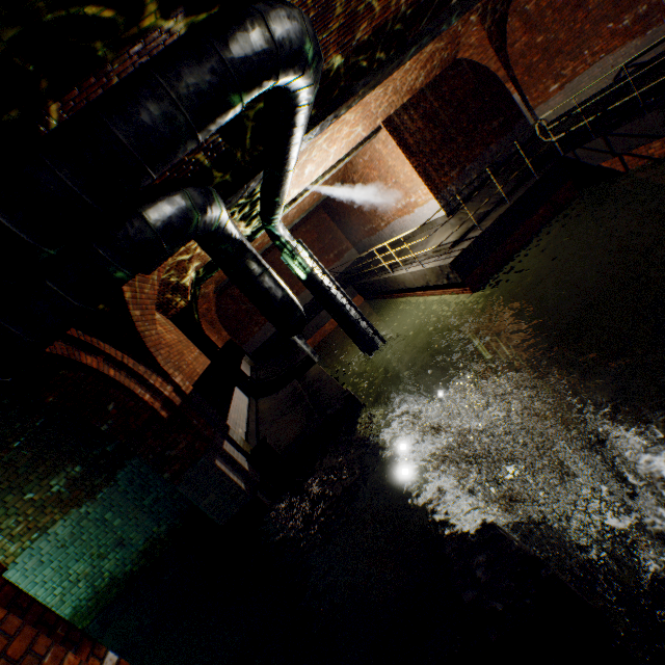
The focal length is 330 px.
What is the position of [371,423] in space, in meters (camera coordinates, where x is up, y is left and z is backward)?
(-1.53, -0.65, -5.58)

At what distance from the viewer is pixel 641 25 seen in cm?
859

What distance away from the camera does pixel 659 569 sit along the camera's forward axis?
5.64 m

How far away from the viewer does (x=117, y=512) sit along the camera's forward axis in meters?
5.68

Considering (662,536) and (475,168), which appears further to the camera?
(475,168)

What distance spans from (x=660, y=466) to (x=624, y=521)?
5.23 feet

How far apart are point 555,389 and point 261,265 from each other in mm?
9214

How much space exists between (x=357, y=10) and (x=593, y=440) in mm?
10019

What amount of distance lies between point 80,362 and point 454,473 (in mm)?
9560

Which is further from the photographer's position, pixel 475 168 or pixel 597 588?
pixel 475 168

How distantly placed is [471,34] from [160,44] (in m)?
11.9

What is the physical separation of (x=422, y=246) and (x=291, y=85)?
406 inches

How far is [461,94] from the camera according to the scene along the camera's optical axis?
11656 mm

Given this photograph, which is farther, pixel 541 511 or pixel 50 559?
pixel 541 511

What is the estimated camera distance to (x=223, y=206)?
424 centimetres

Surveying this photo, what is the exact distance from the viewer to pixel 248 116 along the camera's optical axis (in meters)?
4.64

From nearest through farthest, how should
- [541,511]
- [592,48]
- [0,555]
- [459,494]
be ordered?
[459,494] → [0,555] → [541,511] → [592,48]

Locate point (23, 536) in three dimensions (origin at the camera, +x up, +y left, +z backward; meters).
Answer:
(-3.29, 4.98, -5.36)

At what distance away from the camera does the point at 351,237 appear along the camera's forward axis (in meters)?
20.4

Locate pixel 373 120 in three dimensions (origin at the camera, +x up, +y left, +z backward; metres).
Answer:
(6.72, -1.30, -10.51)

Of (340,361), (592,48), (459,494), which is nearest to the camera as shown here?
(459,494)

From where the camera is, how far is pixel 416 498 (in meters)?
4.24

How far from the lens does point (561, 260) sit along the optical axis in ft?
34.3
